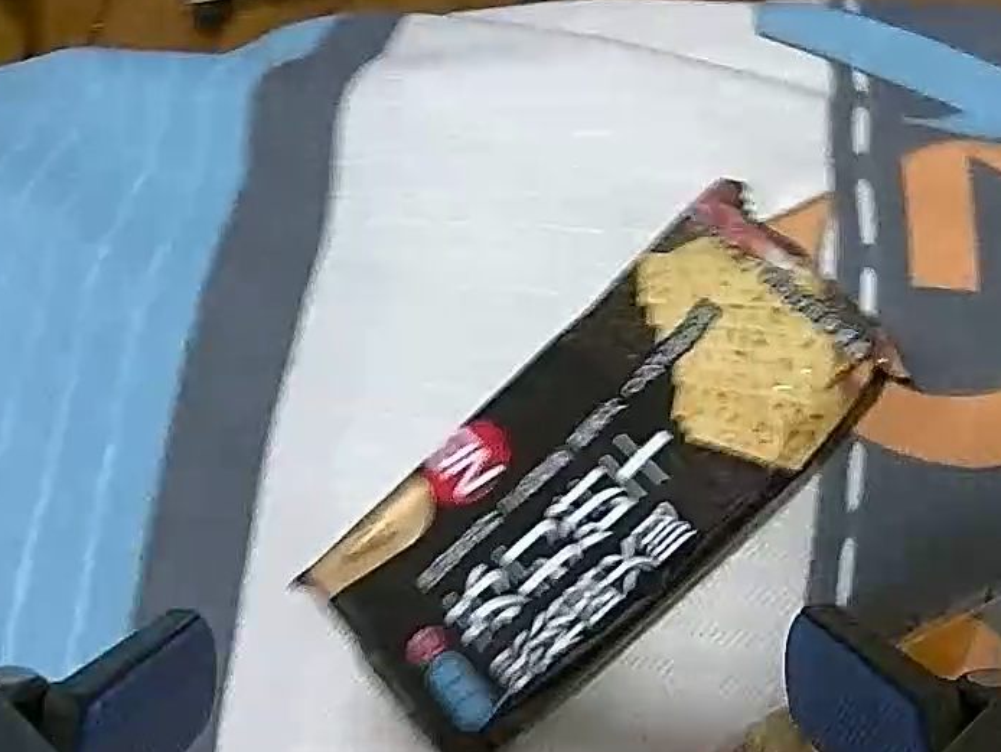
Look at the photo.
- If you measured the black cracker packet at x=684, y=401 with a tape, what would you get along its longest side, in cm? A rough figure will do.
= 11
